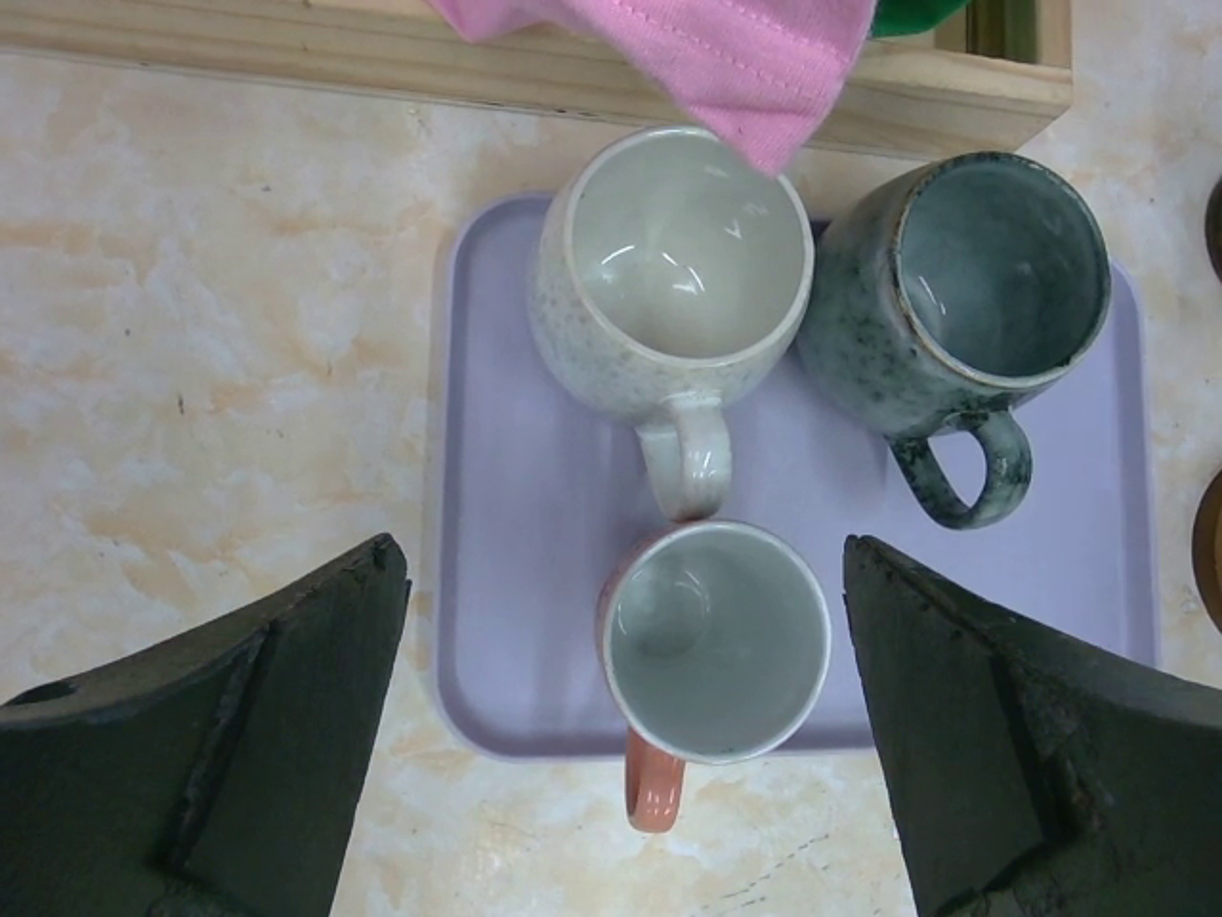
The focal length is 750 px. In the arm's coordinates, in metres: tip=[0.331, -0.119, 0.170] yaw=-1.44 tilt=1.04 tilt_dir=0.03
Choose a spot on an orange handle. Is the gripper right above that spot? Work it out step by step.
Orange handle: at (652, 772)
Where the gripper would land: (571, 568)
Gap right in the picture ≈ 0.020 m
Gap up in the picture ≈ -0.062 m
Picture right, in the arm's axes = (cos(yaw), sin(yaw)) = (cos(-1.44), sin(-1.44)) = (0.130, -0.991)
Picture up, in the arm's axes = (-sin(yaw), cos(yaw)) = (0.991, 0.130)
Move = gap right × picture right + gap up × picture up = 0.020 × (0.130, -0.991) + (-0.062) × (0.991, 0.130) = (-0.059, -0.028) m
Target = tip + move = (0.331, -0.119) + (-0.059, -0.028) = (0.272, -0.147) m
Distance to move = √((-0.059)² + (-0.028)²) = 0.065 m
Lined up (within 0.02 m)? 0.065 ≥ 0.02, so no
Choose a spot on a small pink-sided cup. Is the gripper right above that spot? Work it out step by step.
Small pink-sided cup: at (715, 625)
Where the gripper would land: (571, 568)
Gap right in the picture ≈ 0.056 m
Gap up in the picture ≈ -0.022 m
Picture right, in the arm's axes = (cos(yaw), sin(yaw)) = (cos(-1.44), sin(-1.44)) = (0.130, -0.991)
Picture up, in the arm's axes = (-sin(yaw), cos(yaw)) = (0.991, 0.130)
Move = gap right × picture right + gap up × picture up = 0.056 × (0.130, -0.991) + (-0.022) × (0.991, 0.130) = (-0.015, -0.058) m
Target = tip + move = (0.331, -0.119) + (-0.015, -0.058) = (0.316, -0.177) m
Distance to move = √((-0.015)² + (-0.058)²) = 0.060 m
Lined up (within 0.02 m)? 0.060 ≥ 0.02, so no
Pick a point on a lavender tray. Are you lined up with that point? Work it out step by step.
Lavender tray: at (545, 505)
Where the gripper would land: (571, 568)
Gap right in the picture ≈ -0.010 m
Gap up in the picture ≈ 0.024 m
Picture right, in the arm's axes = (cos(yaw), sin(yaw)) = (cos(-1.44), sin(-1.44)) = (0.130, -0.991)
Picture up, in the arm's axes = (-sin(yaw), cos(yaw)) = (0.991, 0.130)
Move = gap right × picture right + gap up × picture up = -0.010 × (0.130, -0.991) + 0.024 × (0.991, 0.130) = (0.022, 0.013) m
Target = tip + move = (0.331, -0.119) + (0.022, 0.013) = (0.353, -0.106) m
Distance to move = √(0.022² + 0.013²) = 0.026 m
Lined up (within 0.02 m)? 0.026 ≥ 0.02, so no
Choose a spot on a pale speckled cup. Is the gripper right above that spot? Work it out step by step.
Pale speckled cup: at (676, 253)
Where the gripper would land: (571, 568)
Gap right in the picture ≈ 0.040 m
Gap up in the picture ≈ 0.124 m
Picture right, in the arm's axes = (cos(yaw), sin(yaw)) = (cos(-1.44), sin(-1.44)) = (0.130, -0.991)
Picture up, in the arm's axes = (-sin(yaw), cos(yaw)) = (0.991, 0.130)
Move = gap right × picture right + gap up × picture up = 0.040 × (0.130, -0.991) + 0.124 × (0.991, 0.130) = (0.128, -0.024) m
Target = tip + move = (0.331, -0.119) + (0.128, -0.024) = (0.459, -0.143) m
Distance to move = √(0.128² + (-0.024)²) = 0.130 m
Lined up (within 0.02 m)? 0.130 ≥ 0.02, so no
